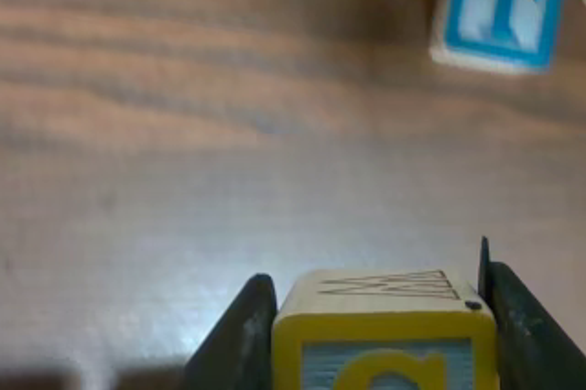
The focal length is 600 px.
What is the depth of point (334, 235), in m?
0.192
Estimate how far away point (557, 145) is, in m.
0.194
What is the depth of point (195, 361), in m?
0.067
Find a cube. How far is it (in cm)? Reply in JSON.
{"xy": [383, 334], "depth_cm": 7.7}
